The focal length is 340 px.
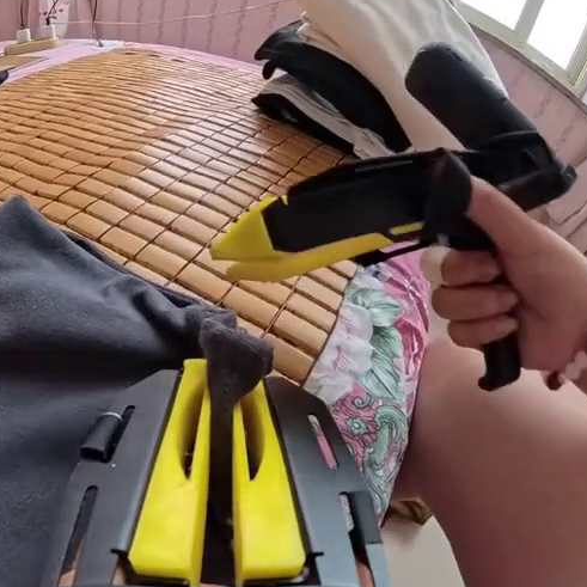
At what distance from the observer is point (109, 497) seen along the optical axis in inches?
2.22

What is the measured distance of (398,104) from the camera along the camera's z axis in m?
0.42

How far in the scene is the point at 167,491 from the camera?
0.06 m

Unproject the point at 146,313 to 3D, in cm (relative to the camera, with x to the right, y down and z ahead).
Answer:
(-8.3, 1.0, 17.8)

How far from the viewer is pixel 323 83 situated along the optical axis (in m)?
0.43

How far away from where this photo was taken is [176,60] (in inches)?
26.20

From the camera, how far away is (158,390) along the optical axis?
9.3cm

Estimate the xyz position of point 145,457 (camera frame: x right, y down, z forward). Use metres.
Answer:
(-0.035, 0.039, 0.069)

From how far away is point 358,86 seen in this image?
433mm

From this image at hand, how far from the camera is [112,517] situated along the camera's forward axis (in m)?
0.05

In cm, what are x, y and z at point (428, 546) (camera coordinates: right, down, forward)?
(34.9, 56.0, 61.1)

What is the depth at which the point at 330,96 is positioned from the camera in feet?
1.47
